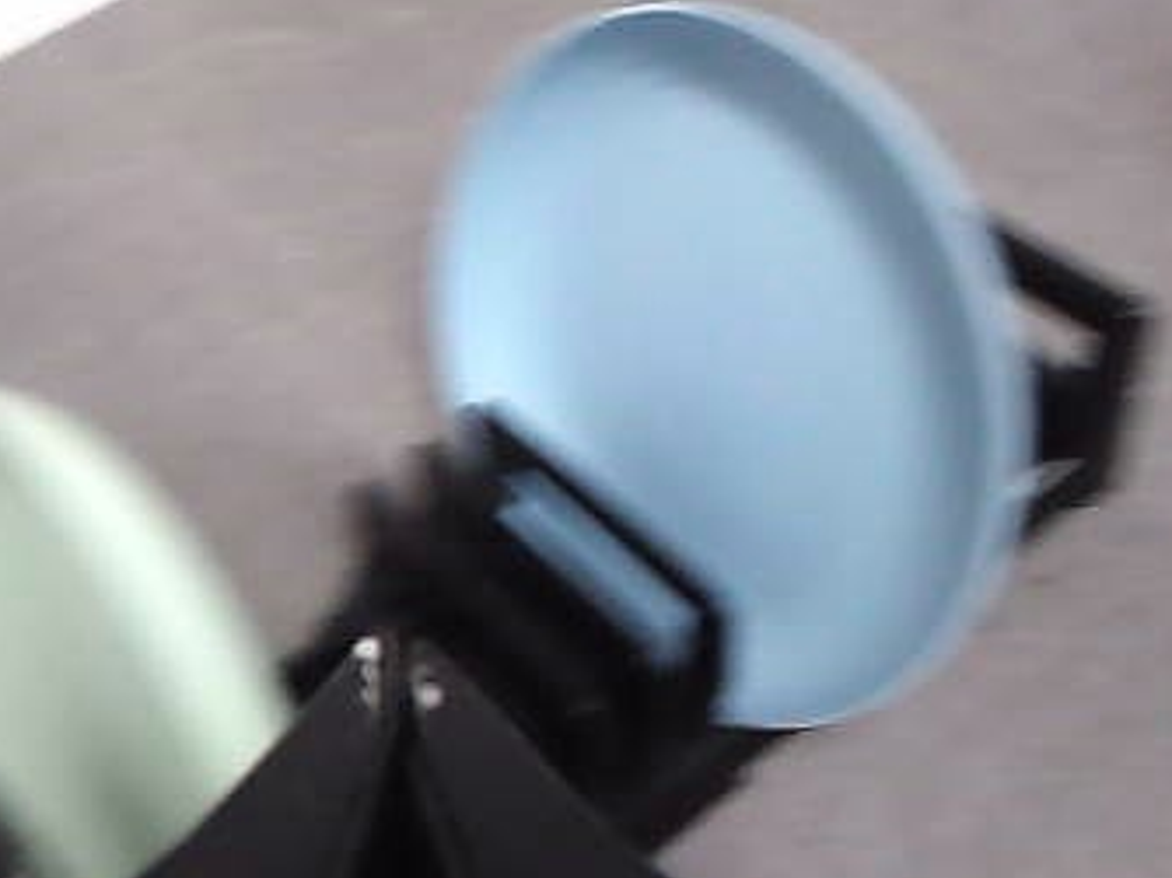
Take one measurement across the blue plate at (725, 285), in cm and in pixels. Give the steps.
Physical size ≈ 19.5 cm
Edges: (519, 72), (980, 603)
Apparent size = √((980 − 519)² + (603 − 72)²) = 703 px
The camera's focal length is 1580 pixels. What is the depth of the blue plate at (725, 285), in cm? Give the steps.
Depth = focal length × physical size ÷ apparent size = 1580 × 19.5 ÷ 703 = 43.8 cm
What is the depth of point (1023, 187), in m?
0.621
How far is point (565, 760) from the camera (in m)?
0.432
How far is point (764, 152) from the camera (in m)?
0.444
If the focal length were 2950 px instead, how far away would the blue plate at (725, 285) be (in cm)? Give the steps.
Depth = focal length × physical size ÷ apparent size = 2950 × 19.5 ÷ 703 = 81.8 cm
